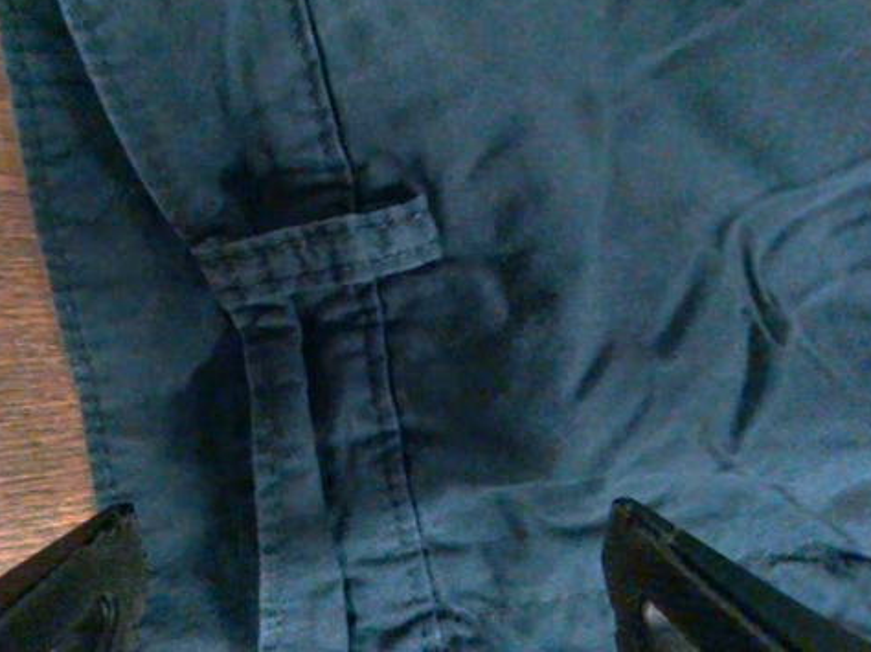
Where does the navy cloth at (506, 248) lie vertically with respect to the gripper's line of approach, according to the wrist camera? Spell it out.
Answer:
up: three centimetres
